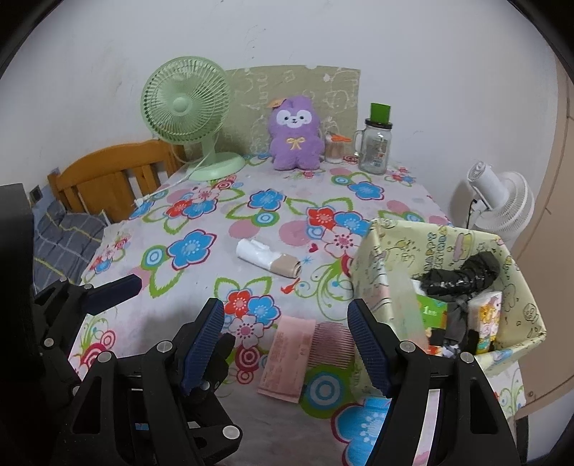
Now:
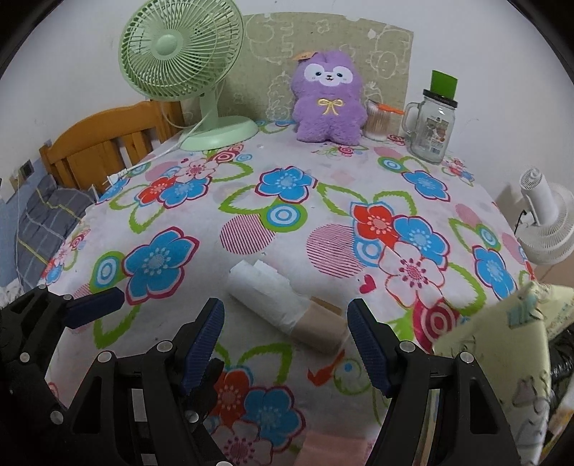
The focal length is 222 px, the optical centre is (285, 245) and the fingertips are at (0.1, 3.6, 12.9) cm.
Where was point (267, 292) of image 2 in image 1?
[257, 253]
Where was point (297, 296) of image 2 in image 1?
[274, 253]
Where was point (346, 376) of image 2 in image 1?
[301, 288]
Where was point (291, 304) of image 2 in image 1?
[270, 255]
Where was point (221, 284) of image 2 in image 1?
[233, 253]
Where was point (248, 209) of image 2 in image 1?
[244, 216]
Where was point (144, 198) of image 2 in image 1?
[170, 213]
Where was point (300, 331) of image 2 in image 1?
[275, 266]
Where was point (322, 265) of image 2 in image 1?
[287, 240]
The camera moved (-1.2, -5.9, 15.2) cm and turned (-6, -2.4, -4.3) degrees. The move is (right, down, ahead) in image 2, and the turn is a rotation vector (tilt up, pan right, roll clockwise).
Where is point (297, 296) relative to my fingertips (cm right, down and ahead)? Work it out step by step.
Same point in image 1: (274, 253)
Lens distortion: small
Without the rotation = (274, 253) rotated by (6, 2.4, 4.3) degrees = (284, 229)
Disparity in y = 229 - 296 = -67 px
Pixels from centre = 229 - 245 = -16 px
Depth = (focal length * move down - pixels from centre * move ahead) / disparity = (222 * (-5.9) - (-16) * 15.2) / (-67) = (-1309.8 - (-243.2)) / (-67) = -1066.6 / (-67) = 15.9 cm
Right of the camera = (x - centre x) * depth / focal length = (297 - 285) * 15.9 / 222 = 0.9 cm
Down from the camera = (y - centre y) * depth / focal length = (296 - 245) * 15.9 / 222 = 3.7 cm
From the fingertips = (right, down, depth) - fingertips = (0.9, 3.7, 15.9) - (0.1, 3.6, 12.9) = (0.8, 0.1, 3.0) cm
Between the fingers? no
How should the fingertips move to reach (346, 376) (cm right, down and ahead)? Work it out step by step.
Same point in image 1: (301, 288)
Lens distortion: too large to triangulate
Estimated depth ≈ 12.5 cm
Right of the camera ≈ 4.1 cm
Down from the camera ≈ 8.7 cm
From the fingertips = (right, down, depth) - fingertips = (4.1, 8.7, 12.5) - (0.1, 3.6, 12.9) = (4.0, 5.1, -0.4) cm
Between the fingers? no
